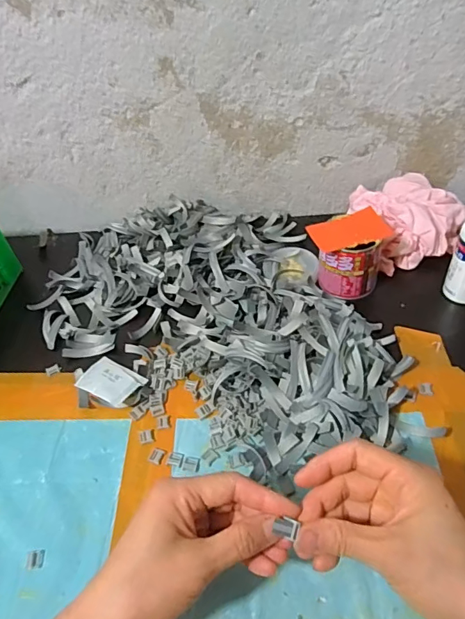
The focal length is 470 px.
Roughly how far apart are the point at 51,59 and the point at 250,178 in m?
0.263

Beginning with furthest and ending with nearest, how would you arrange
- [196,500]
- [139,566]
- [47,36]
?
[47,36], [196,500], [139,566]

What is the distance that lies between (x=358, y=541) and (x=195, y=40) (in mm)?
487

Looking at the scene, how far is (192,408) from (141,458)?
6.5cm

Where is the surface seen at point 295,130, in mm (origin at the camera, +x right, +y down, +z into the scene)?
(76, -215, 560)

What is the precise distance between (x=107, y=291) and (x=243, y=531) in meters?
0.352

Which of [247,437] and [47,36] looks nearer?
[247,437]

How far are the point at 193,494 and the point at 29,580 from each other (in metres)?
0.166

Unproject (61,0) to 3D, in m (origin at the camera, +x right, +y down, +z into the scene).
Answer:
(-0.171, -0.311, 0.468)

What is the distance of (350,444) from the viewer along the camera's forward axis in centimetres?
30.0

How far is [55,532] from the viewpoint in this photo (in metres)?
0.371

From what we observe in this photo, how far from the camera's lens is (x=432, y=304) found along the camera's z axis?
53.5 cm

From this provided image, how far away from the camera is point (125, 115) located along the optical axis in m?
0.552

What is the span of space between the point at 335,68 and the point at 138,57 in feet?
0.705

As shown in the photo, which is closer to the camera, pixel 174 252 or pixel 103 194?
pixel 174 252

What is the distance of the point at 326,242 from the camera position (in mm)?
485

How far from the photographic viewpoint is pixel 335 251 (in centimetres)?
48.1

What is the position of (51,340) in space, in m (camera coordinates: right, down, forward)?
(-0.198, 0.034, 0.510)

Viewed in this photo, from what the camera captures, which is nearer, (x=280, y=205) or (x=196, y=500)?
(x=196, y=500)

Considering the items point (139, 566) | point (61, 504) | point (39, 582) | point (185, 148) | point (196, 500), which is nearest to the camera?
point (139, 566)

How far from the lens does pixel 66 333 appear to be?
51.9 centimetres

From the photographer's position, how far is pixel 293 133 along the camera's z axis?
0.563m

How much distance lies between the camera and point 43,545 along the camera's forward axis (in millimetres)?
365
